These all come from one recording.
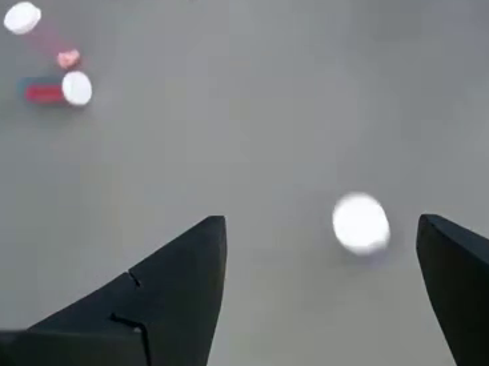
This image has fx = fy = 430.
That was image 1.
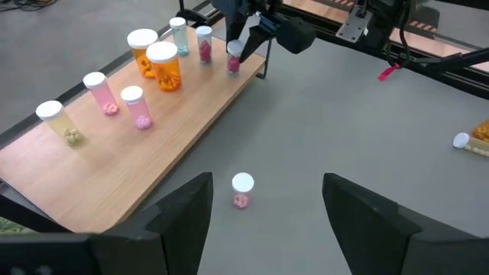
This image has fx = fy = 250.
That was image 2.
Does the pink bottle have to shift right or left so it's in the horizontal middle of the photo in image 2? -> right
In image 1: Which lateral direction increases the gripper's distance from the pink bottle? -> right
